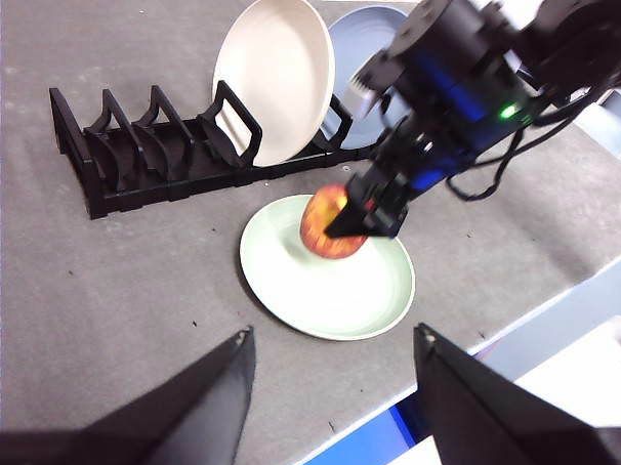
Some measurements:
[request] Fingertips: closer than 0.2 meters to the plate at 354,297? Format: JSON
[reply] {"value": false}
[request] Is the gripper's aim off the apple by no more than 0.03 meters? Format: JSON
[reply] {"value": false}
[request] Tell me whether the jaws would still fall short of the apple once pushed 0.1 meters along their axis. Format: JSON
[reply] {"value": true}
